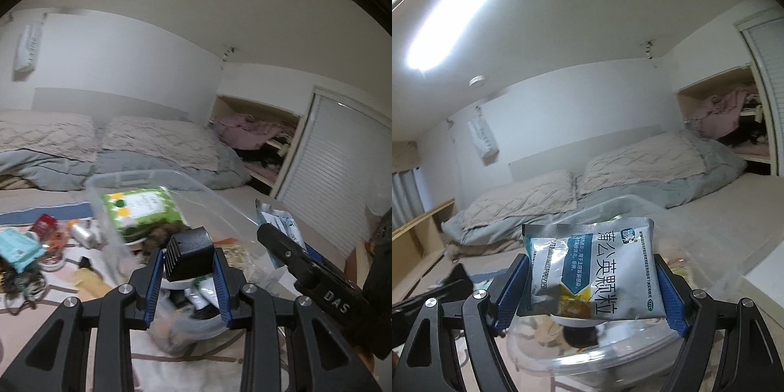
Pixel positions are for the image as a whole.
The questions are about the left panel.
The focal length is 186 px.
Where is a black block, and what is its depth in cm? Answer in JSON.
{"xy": [189, 254], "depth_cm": 10.5}
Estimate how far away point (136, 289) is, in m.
0.079
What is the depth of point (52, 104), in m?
0.753
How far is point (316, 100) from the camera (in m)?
0.796
